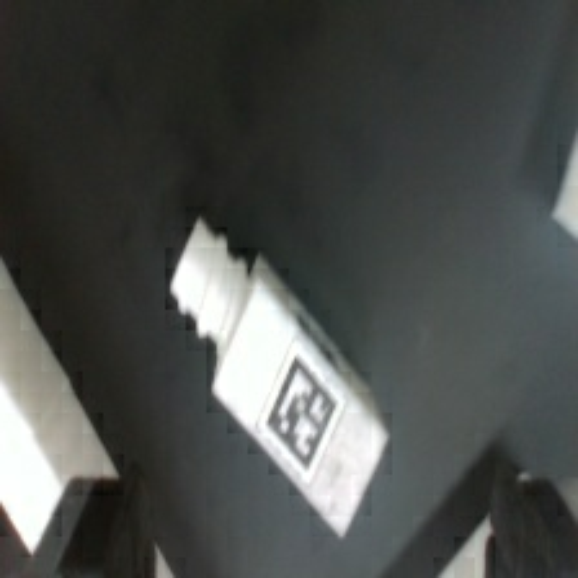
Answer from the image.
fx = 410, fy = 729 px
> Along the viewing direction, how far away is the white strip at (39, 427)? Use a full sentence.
The range from the camera to the white strip at (39, 427) is 152 millimetres.
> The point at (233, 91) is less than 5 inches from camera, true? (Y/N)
N
